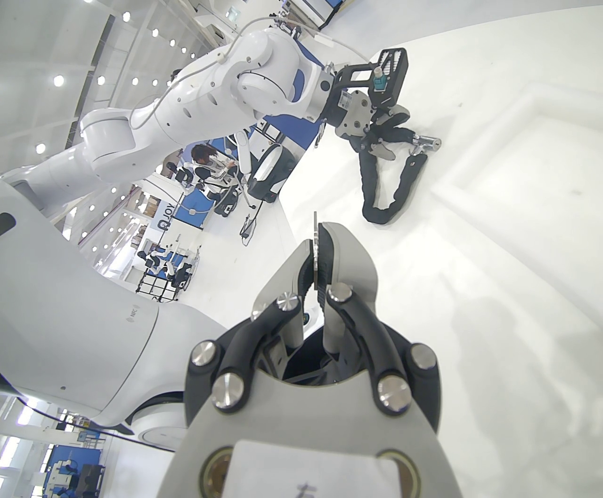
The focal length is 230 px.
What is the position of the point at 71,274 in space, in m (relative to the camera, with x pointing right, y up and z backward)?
(-0.387, -0.055, -0.336)

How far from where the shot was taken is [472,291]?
0.238 meters

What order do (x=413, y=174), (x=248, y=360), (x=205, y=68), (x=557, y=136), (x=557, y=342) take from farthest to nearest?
(x=413, y=174) > (x=205, y=68) > (x=557, y=136) > (x=557, y=342) > (x=248, y=360)

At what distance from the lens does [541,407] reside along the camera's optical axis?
16.0 cm

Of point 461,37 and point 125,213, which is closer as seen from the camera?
point 461,37

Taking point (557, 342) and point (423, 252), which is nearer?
point (557, 342)

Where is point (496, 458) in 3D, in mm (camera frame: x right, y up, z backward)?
(149, -174, -164)

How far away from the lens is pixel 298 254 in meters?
0.110

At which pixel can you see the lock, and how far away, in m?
[427, 140], 0.359 m

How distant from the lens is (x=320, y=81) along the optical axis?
331 mm

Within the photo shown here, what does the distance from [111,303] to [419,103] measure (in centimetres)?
67.5

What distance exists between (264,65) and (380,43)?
2.779m

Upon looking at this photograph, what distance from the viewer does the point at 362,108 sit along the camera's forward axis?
35.8 cm

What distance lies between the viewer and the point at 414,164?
0.369 m

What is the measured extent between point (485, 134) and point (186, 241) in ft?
16.968

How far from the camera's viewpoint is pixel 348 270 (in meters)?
0.100

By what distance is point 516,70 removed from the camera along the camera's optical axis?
0.991 ft

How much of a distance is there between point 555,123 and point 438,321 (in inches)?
10.33

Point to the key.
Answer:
(315,245)
